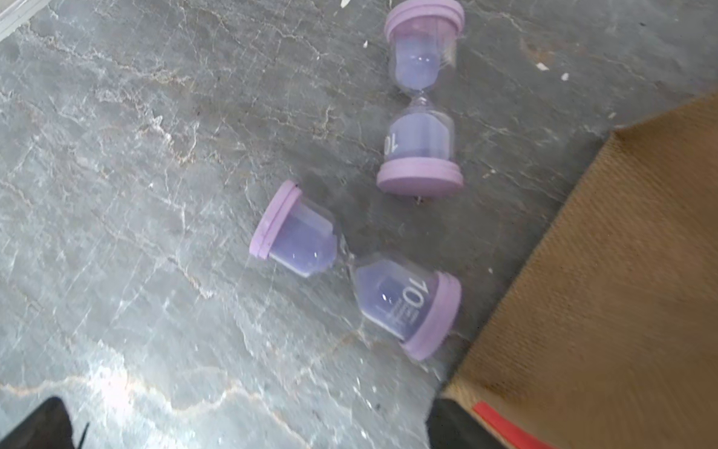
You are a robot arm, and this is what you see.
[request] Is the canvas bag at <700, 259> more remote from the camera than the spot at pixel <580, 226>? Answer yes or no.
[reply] no
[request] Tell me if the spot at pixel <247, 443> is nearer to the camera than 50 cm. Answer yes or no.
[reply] yes
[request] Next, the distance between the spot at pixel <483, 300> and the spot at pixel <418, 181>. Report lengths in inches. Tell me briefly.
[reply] The distance from the spot at pixel <483, 300> to the spot at pixel <418, 181> is 3.1 in.
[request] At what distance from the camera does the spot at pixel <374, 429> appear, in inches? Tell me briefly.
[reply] The camera sees the spot at pixel <374, 429> at a depth of 9.4 in.
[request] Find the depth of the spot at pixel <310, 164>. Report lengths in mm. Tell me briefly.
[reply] The spot at pixel <310, 164> has a depth from the camera of 252 mm.
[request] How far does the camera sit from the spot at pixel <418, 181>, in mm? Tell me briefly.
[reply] The z-distance from the camera to the spot at pixel <418, 181> is 224 mm.
